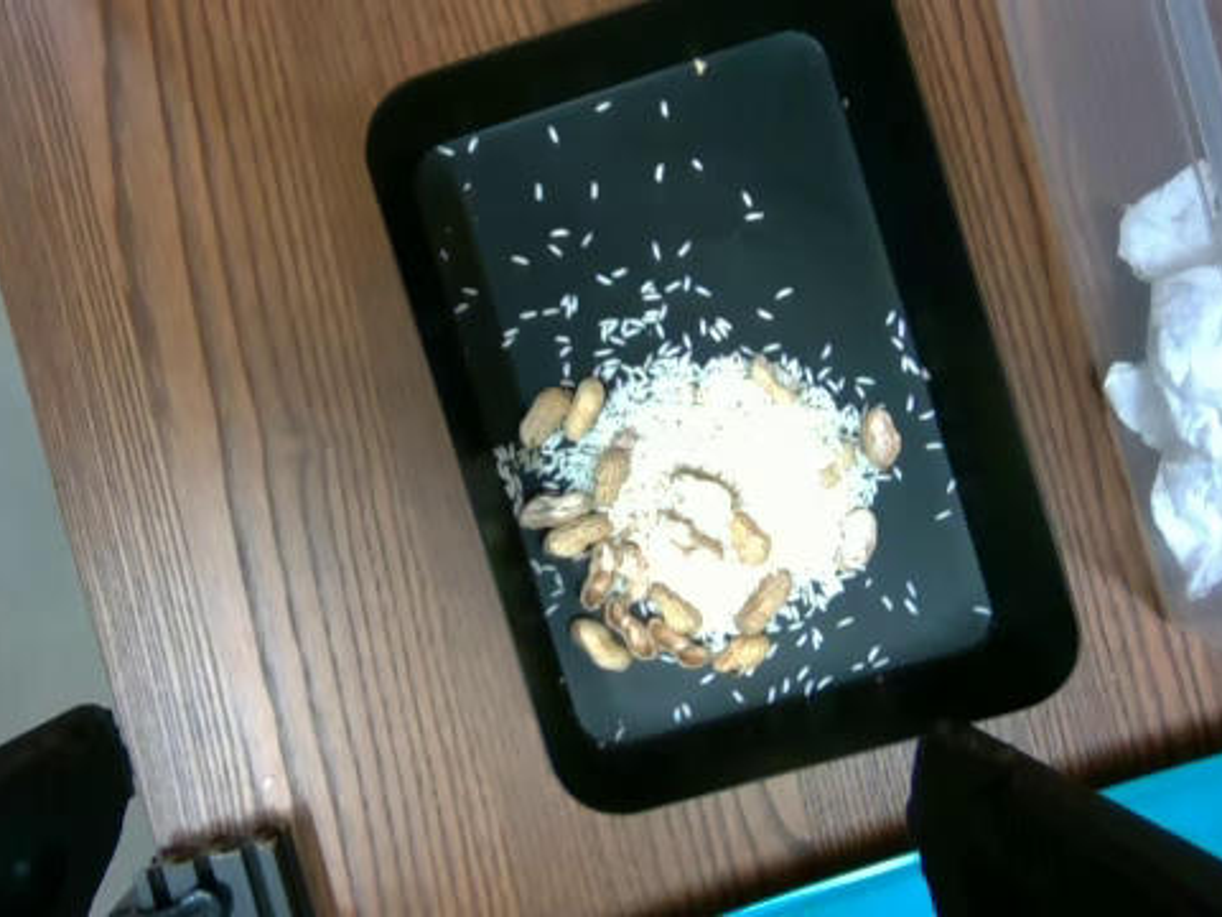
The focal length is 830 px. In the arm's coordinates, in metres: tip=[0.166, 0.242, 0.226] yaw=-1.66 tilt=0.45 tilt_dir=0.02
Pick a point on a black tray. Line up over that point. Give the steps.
Black tray: at (856, 240)
Going straight down, the gripper lands at: (548, 540)
Gap right in the image ≈ 0.117 m
Gap up in the image ≈ 0.117 m
Image right, in the arm's axes = (cos(yaw), sin(yaw)) = (cos(-1.66), sin(-1.66)) = (-0.089, -0.996)
Image up, in the arm's axes = (-sin(yaw), cos(yaw)) = (0.996, -0.089)
Move = gap right × image right + gap up × image up = 0.117 × (-0.089, -0.996) + 0.117 × (0.996, -0.089) = (0.106, -0.127) m
Goal = tip + move = (0.166, 0.242) + (0.106, -0.127) = (0.272, 0.115) m
Distance to move = √(0.106² + (-0.127)²) = 0.165 m
Lined up before moving (within 0.02 m)? 0.165 ≥ 0.02, so no
